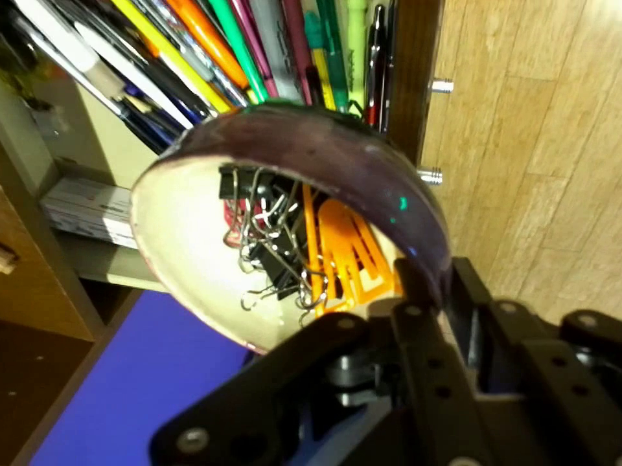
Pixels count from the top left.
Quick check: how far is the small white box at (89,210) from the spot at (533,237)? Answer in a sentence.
The distance is about 151.4 cm.
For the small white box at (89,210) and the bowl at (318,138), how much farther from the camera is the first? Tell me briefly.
29.1 cm.
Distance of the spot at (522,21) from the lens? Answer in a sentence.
I'd estimate 112.8 cm.
